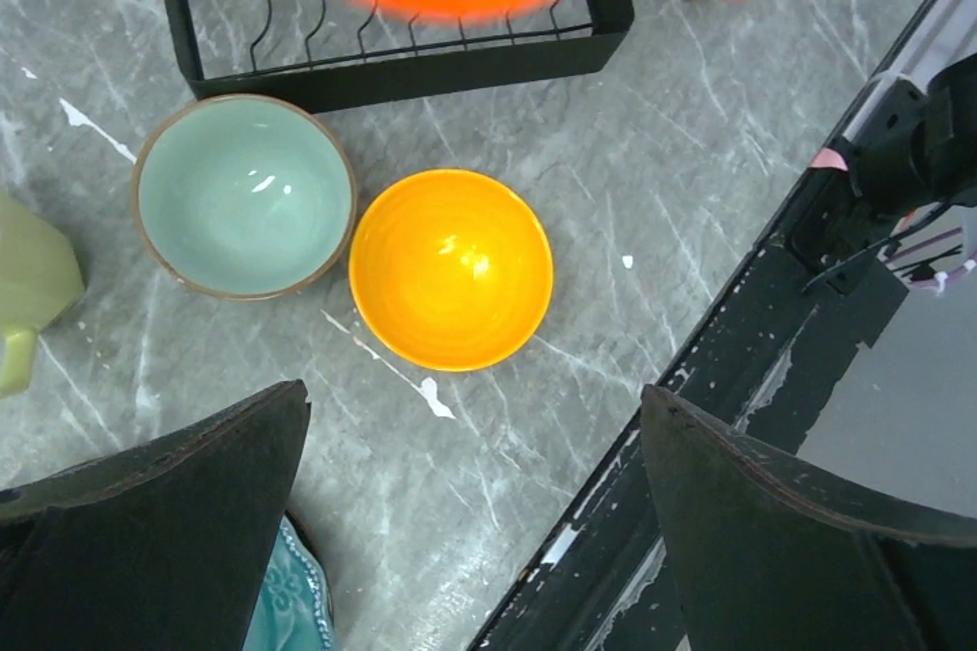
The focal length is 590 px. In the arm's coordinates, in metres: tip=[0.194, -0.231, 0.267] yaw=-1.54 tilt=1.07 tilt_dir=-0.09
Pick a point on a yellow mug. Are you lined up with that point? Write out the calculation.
Yellow mug: pixel (2, 284)
Spot straight below the gripper: (408, 416)
Gap right in the image ≈ -0.196 m
Gap up in the image ≈ 0.056 m
Image right, in the arm's axes = (cos(yaw), sin(yaw)) = (cos(-1.54), sin(-1.54)) = (0.031, -1.000)
Image up, in the arm's axes = (-sin(yaw), cos(yaw)) = (1.000, 0.031)
Move = gap right × image right + gap up × image up = -0.196 × (0.031, -1.000) + 0.056 × (1.000, 0.031) = (0.050, 0.198) m
Target = tip + move = (0.194, -0.231) + (0.050, 0.198) = (0.244, -0.033) m
Length of the move = √(0.050² + 0.198²) = 0.204 m
Lined up (within 0.02 m)? 0.204 ≥ 0.02, so no
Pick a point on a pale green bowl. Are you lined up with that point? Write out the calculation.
Pale green bowl: pixel (242, 176)
Spot straight below the gripper: (408, 416)
Gap right in the image ≈ -0.109 m
Gap up in the image ≈ 0.143 m
Image right, in the arm's axes = (cos(yaw), sin(yaw)) = (cos(-1.54), sin(-1.54)) = (0.031, -1.000)
Image up, in the arm's axes = (-sin(yaw), cos(yaw)) = (1.000, 0.031)
Move = gap right × image right + gap up × image up = -0.109 × (0.031, -1.000) + 0.143 × (1.000, 0.031) = (0.140, 0.113) m
Target = tip + move = (0.194, -0.231) + (0.140, 0.113) = (0.334, -0.118) m
Length of the move = √(0.140² + 0.113²) = 0.180 m
Lined up (within 0.02 m)? 0.180 ≥ 0.02, so no
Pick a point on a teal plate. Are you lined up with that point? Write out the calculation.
Teal plate: pixel (289, 627)
Spot straight below the gripper: (408, 416)
Gap right in the image ≈ -0.066 m
Gap up in the image ≈ -0.120 m
Image right, in the arm's axes = (cos(yaw), sin(yaw)) = (cos(-1.54), sin(-1.54)) = (0.031, -1.000)
Image up, in the arm's axes = (-sin(yaw), cos(yaw)) = (1.000, 0.031)
Move = gap right × image right + gap up × image up = -0.066 × (0.031, -1.000) + (-0.120) × (1.000, 0.031) = (-0.122, 0.062) m
Target = tip + move = (0.194, -0.231) + (-0.122, 0.062) = (0.072, -0.169) m
Length of the move = √((-0.122)² + 0.062²) = 0.137 m
Lined up (within 0.02 m)? 0.137 ≥ 0.02, so no
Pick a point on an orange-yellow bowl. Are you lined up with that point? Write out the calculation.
Orange-yellow bowl: pixel (449, 267)
Spot straight below the gripper: (408, 416)
Gap right in the image ≈ 0.023 m
Gap up in the image ≈ 0.097 m
Image right, in the arm's axes = (cos(yaw), sin(yaw)) = (cos(-1.54), sin(-1.54)) = (0.031, -1.000)
Image up, in the arm's axes = (-sin(yaw), cos(yaw)) = (1.000, 0.031)
Move = gap right × image right + gap up × image up = 0.023 × (0.031, -1.000) + 0.097 × (1.000, 0.031) = (0.098, -0.020) m
Target = tip + move = (0.194, -0.231) + (0.098, -0.020) = (0.292, -0.251) m
Length of the move = √(0.098² + (-0.020)²) = 0.100 m
Lined up (within 0.02 m)? 0.100 ≥ 0.02, so no
